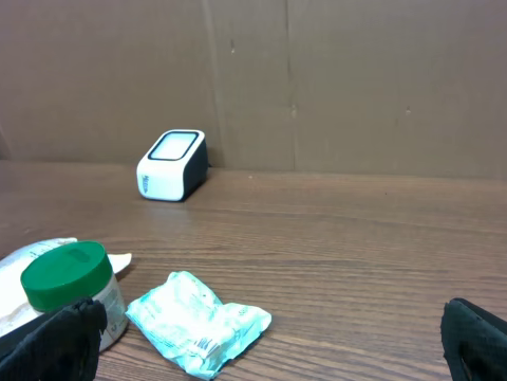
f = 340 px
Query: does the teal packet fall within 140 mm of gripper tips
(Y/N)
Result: N.
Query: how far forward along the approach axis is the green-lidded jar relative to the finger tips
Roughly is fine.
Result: Around 150 mm.
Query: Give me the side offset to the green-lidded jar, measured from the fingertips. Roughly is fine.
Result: 172 mm left.
